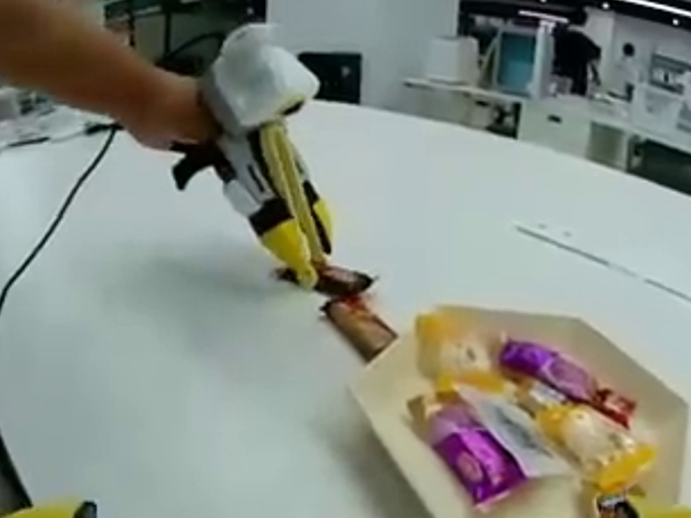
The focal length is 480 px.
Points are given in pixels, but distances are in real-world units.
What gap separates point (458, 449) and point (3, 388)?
0.307 m

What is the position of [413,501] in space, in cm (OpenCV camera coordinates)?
(3.4, 12.4, 22.0)

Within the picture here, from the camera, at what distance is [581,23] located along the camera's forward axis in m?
4.946

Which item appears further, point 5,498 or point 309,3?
point 309,3

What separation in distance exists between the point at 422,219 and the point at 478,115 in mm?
3115

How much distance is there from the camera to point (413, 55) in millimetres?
2983

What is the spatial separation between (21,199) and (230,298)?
51.0 centimetres

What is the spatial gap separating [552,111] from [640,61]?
4.151 m

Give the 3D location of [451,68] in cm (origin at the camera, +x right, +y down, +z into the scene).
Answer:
(60.7, -112.2, 258.3)

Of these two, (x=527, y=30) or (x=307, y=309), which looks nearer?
(x=307, y=309)

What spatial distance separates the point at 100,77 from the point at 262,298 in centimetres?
23.2

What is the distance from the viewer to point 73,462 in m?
0.221

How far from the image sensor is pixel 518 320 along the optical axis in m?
0.331

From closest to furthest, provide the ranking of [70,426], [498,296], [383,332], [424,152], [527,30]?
[70,426]
[383,332]
[498,296]
[424,152]
[527,30]

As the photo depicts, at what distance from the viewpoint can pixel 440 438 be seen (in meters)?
0.241

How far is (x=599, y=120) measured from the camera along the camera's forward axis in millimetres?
2095

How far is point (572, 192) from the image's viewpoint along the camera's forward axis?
762 millimetres

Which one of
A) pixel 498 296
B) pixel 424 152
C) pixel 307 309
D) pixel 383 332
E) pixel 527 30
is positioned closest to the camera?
pixel 383 332

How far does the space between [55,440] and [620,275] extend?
554 millimetres

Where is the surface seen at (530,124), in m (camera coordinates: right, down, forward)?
(0.963, -0.721, 2.311)

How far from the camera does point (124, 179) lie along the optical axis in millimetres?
715

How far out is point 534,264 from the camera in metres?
0.486
